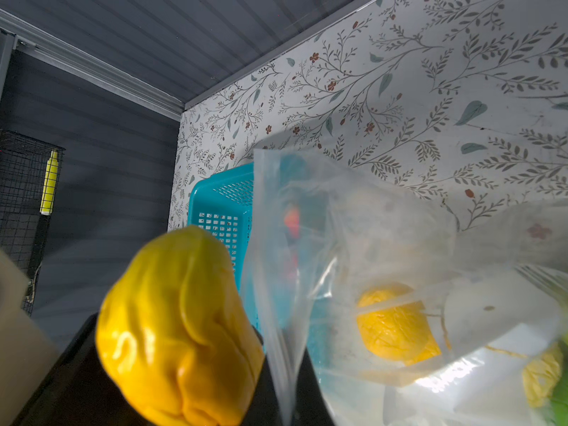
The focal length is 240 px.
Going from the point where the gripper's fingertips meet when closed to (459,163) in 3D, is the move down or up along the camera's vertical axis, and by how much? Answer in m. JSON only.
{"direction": "up", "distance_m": 0.101}

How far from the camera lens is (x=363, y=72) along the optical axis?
35.9cm

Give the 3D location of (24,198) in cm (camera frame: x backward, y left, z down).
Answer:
(-52.3, 55.6, -2.9)

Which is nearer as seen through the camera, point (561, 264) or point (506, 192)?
point (561, 264)

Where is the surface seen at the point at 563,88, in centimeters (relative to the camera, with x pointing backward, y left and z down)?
(-22.0, -26.6, -11.0)

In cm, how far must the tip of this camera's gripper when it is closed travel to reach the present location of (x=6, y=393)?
11.6

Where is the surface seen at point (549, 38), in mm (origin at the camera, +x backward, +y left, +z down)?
(-230, -265, -162)

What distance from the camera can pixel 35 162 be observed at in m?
0.530

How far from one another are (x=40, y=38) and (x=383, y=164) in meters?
0.770

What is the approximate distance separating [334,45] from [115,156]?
62.0 centimetres

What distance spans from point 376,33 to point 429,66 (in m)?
0.105

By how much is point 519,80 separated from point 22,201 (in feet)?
2.810

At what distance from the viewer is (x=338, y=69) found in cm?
39.0

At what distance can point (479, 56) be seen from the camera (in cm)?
26.6

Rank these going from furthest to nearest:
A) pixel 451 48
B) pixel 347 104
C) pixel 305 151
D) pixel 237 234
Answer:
1. pixel 237 234
2. pixel 305 151
3. pixel 347 104
4. pixel 451 48

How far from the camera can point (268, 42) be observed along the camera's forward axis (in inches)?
20.32

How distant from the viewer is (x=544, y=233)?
214 millimetres

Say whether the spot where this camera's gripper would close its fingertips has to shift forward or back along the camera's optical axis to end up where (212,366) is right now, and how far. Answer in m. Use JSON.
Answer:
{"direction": "back", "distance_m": 0.019}

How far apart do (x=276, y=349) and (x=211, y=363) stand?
0.81 inches

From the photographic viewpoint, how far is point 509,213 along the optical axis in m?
0.234

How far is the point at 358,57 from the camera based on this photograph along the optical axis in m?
0.368

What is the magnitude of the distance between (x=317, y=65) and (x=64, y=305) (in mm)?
750

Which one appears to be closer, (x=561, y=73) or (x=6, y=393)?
(x=6, y=393)

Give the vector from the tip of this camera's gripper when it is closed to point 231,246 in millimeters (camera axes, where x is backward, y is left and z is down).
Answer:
(-385, 104, 14)

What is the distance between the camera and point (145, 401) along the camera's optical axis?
7.3 cm

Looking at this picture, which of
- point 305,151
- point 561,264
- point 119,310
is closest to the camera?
point 119,310
